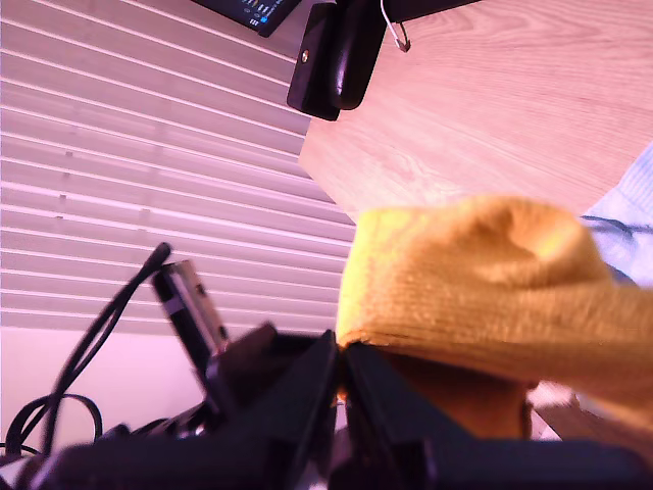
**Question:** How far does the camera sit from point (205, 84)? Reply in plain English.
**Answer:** From where the picture was taken, point (205, 84) is about 0.752 m away.

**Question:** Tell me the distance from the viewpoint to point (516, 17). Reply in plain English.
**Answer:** From the viewpoint of this photo, point (516, 17) is 0.428 m away.

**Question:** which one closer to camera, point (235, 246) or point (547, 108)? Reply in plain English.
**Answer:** Of point (235, 246) and point (547, 108), the camera is closer to point (547, 108).

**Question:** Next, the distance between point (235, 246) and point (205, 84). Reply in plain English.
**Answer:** The vector from point (235, 246) to point (205, 84) has a length of 0.321 m.

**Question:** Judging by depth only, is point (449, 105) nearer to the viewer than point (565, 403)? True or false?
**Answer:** False.

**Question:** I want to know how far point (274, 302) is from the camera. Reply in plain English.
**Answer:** The camera sees point (274, 302) at a depth of 1.044 m.

